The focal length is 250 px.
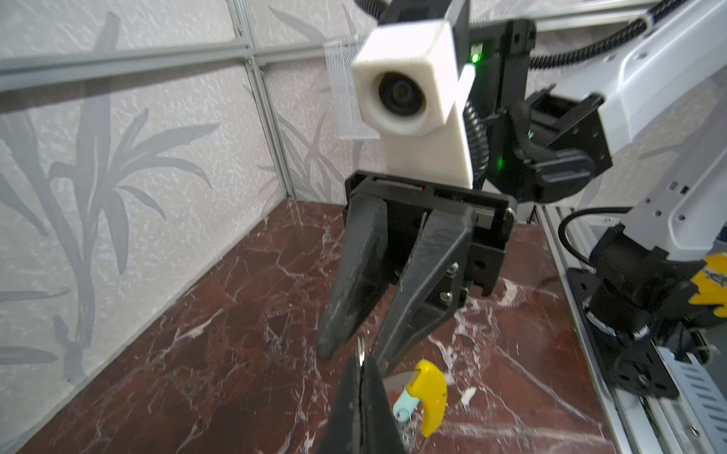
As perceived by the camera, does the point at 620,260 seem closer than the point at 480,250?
No

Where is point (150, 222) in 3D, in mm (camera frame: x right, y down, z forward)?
(-415, -6, 500)

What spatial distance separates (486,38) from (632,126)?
141mm

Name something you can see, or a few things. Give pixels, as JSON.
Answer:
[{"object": "keyring", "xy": [359, 350]}]

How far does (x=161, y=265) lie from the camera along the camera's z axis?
1.717 ft

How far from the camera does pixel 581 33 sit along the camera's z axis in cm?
45.4

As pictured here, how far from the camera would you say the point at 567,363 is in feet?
1.157

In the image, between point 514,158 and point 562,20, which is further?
point 562,20

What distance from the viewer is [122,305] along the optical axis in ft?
1.529

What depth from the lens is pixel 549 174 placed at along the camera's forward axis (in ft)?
0.618

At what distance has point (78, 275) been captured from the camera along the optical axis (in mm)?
408

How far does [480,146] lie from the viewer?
0.134 m

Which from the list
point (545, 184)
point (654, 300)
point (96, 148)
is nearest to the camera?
point (545, 184)

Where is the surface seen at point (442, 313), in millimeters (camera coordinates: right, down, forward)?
(45, 46, 143)

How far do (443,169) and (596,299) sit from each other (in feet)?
1.306

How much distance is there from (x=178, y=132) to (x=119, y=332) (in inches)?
14.73

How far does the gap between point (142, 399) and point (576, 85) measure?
62.8 cm

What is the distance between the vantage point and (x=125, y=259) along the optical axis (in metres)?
0.466
